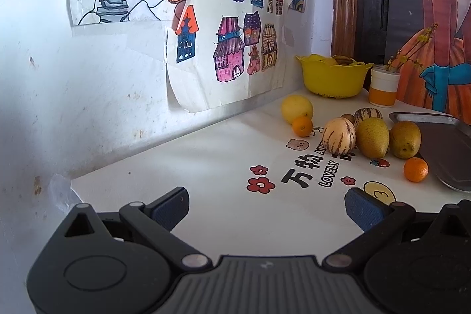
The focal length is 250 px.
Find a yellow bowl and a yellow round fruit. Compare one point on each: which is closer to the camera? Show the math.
Yellow bowl: at (326, 78), depth: about 58.9 cm
Yellow round fruit: at (295, 105), depth: about 41.4 cm
Compare the depths: 41.4 < 58.9
Answer: yellow round fruit
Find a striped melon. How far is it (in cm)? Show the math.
Location: (339, 131)
Opposite edges: (336, 154), (341, 117)
Apparent size = sqrt((341 - 336)^2 + (154 - 117)^2) = 37 px
True size: about 5.1 cm
Distance = focal length * true size / apparent size = 250 * 5.1 / 37 = 34.5 cm
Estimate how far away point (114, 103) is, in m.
0.235
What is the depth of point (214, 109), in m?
0.398
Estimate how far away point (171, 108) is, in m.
0.315
